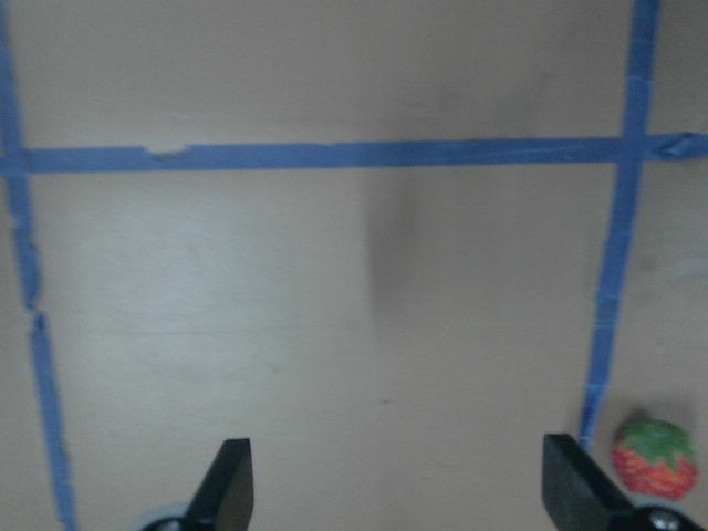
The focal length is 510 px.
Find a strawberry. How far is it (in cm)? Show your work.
Position in the image: (653, 450)
Edge pixels: (648, 495), (663, 421)
Span in pixels = sqrt((663 - 648)^2 + (495 - 421)^2) = 76 px
True span: about 3.2 cm
Distance from the camera = focal length * true span / span in pixels = 510 * 3.2 / 76 = 21.5 cm
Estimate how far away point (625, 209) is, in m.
0.21
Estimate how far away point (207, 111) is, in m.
0.20
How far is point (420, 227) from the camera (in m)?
0.21
